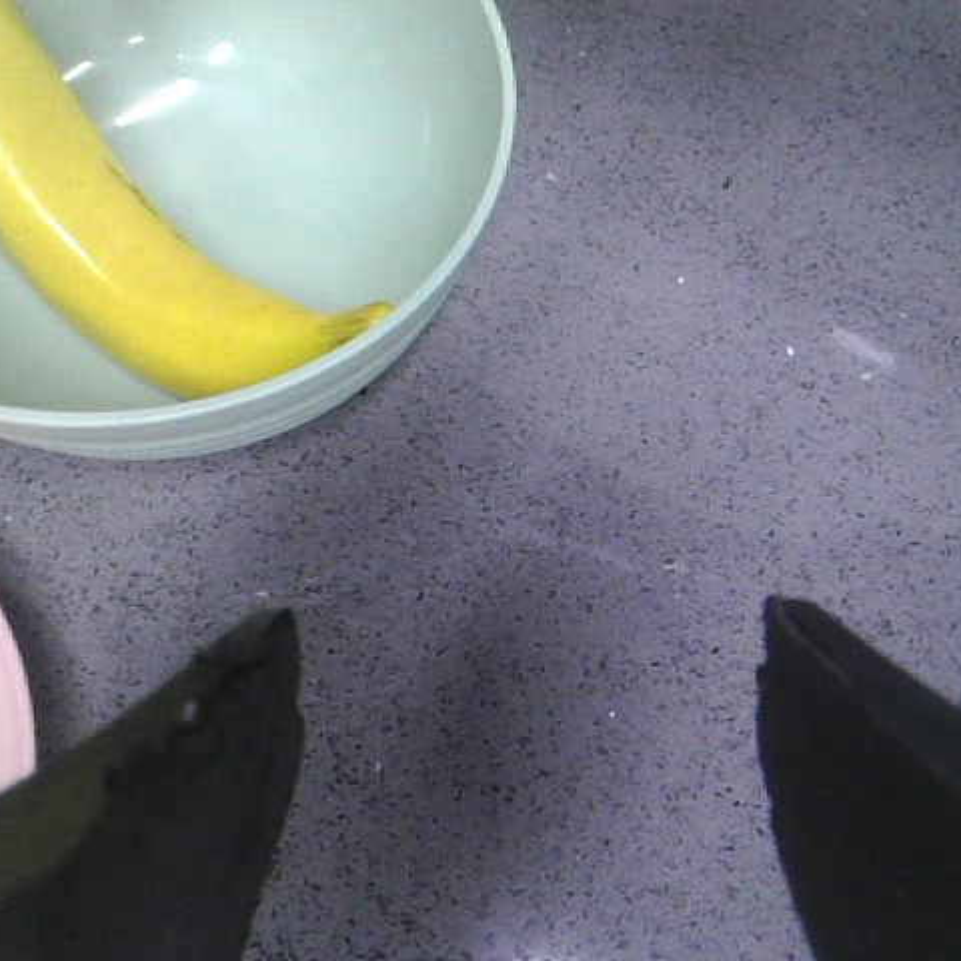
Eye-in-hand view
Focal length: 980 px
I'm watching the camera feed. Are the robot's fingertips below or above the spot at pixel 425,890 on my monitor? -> Above.
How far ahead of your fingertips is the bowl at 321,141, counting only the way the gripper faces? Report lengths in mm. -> ~255 millimetres.
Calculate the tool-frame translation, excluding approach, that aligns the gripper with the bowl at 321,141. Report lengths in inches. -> Left by 2.6 inches / up by 1.9 inches.
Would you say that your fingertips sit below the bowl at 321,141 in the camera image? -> Yes.
